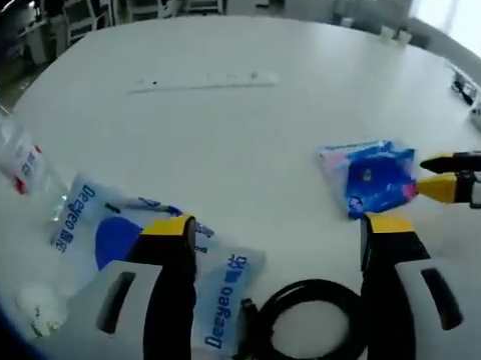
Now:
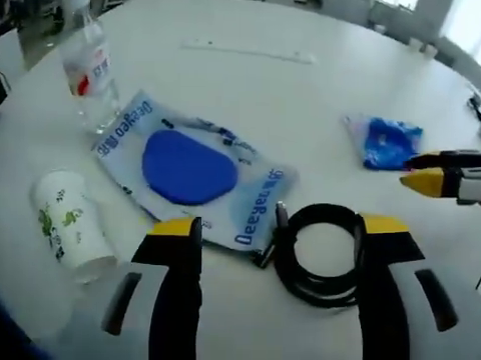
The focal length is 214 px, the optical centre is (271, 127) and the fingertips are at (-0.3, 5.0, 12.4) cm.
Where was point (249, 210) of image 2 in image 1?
[213, 309]
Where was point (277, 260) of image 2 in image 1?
[255, 354]
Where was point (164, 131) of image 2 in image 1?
[111, 218]
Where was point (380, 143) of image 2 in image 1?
[365, 180]
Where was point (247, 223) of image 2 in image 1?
[213, 324]
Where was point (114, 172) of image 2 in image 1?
[75, 270]
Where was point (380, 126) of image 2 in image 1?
[362, 162]
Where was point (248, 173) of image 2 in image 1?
[205, 263]
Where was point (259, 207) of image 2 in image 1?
[223, 308]
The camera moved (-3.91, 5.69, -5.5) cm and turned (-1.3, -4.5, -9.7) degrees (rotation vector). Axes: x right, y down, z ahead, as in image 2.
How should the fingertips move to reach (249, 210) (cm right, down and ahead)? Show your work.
In image 1: (213, 309)
Lens distortion: too large to triangulate
Depth by eye ≈ 17.9 cm
Right of the camera ≈ -2.0 cm
Down from the camera ≈ 7.4 cm
From the fingertips = (right, down, depth) - fingertips = (-2.0, 7.4, 17.9) - (-0.3, 5.0, 12.4) = (-1.7, 2.4, 5.5) cm
Between the fingers? no
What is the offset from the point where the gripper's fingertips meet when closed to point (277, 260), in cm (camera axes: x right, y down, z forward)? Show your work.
In image 1: (255, 354)
Lens distortion: too large to triangulate
Depth by eye ≈ 15.5 cm
Right of the camera ≈ 0.5 cm
Down from the camera ≈ 11.2 cm
From the fingertips = (right, down, depth) - fingertips = (0.5, 11.2, 15.5) - (-0.3, 5.0, 12.4) = (0.8, 6.2, 3.1) cm
Between the fingers? no
